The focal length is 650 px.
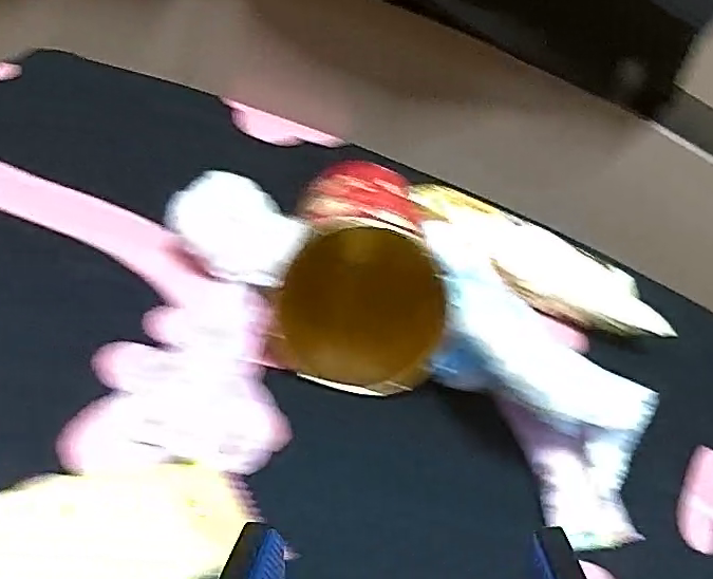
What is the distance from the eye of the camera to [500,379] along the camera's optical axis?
0.24 meters

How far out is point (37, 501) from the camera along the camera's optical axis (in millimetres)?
173

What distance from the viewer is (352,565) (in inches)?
7.54

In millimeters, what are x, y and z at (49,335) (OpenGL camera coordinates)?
(-116, -14, -225)

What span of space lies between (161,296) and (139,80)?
0.687 feet

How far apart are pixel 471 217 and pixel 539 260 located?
0.134 feet

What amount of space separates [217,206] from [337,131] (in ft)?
0.57

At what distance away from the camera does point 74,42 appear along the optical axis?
411 mm

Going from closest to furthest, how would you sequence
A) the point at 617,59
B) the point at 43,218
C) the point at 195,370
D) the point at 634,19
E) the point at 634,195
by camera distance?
the point at 195,370, the point at 43,218, the point at 634,19, the point at 617,59, the point at 634,195

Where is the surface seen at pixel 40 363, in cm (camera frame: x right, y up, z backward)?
(-11.4, -2.4, -21.3)

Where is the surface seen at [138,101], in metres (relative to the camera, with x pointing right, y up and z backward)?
(-0.135, 0.118, -0.377)

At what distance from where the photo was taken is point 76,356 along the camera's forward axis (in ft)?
0.73

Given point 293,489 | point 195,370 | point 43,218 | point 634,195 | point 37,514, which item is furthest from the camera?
point 634,195

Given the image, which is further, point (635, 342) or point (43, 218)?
point (635, 342)

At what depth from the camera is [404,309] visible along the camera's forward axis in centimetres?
24.0

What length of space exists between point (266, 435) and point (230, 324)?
5.5cm

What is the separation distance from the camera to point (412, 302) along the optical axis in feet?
0.78

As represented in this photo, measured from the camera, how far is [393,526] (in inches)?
8.18

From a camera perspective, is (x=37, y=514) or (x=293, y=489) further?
(x=293, y=489)

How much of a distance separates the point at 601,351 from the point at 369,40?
9.01 inches

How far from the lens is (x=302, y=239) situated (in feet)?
0.73

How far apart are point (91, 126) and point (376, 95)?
17.4 centimetres

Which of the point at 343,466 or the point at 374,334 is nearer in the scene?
the point at 343,466
